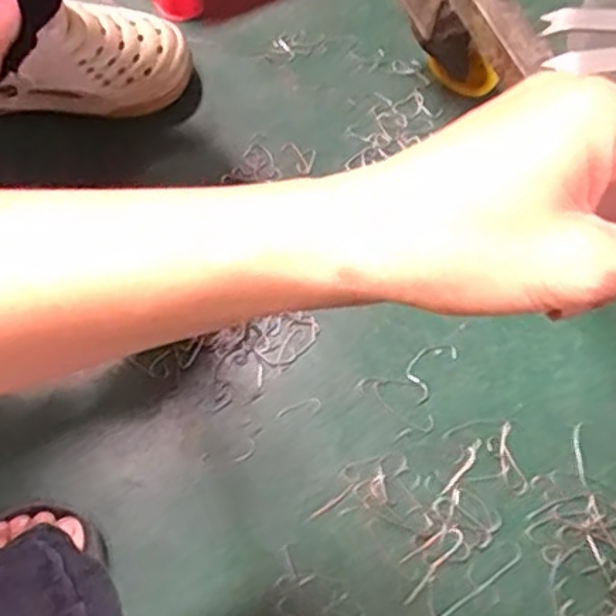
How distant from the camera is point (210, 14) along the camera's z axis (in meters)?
0.795

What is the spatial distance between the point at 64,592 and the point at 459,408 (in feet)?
1.125

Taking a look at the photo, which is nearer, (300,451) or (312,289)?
(312,289)

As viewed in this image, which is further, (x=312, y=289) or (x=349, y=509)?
(x=349, y=509)

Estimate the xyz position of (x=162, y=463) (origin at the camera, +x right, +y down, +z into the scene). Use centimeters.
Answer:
(-11.0, 11.6, 59.9)

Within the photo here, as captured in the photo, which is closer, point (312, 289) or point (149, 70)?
point (312, 289)

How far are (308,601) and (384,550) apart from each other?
2.53 inches

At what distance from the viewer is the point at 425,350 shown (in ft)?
2.086

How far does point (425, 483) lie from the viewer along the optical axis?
599 mm

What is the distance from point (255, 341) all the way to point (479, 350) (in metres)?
0.178

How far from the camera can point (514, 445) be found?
613 millimetres

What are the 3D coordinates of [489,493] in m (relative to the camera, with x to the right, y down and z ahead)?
(0.132, 0.135, 0.599)

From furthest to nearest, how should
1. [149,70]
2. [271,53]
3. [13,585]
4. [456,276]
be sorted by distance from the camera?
[271,53] > [149,70] > [13,585] > [456,276]

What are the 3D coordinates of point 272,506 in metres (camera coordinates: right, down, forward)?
(-0.027, 0.144, 0.592)

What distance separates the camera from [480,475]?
604mm

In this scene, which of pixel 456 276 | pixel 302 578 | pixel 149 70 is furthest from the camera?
pixel 149 70

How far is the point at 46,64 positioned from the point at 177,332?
48.9cm

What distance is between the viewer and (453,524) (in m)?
0.590

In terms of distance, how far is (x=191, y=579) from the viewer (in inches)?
22.55

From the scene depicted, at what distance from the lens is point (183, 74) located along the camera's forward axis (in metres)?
0.685

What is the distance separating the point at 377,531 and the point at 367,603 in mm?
48

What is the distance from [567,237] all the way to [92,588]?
0.295m

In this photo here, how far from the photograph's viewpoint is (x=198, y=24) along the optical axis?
745 mm
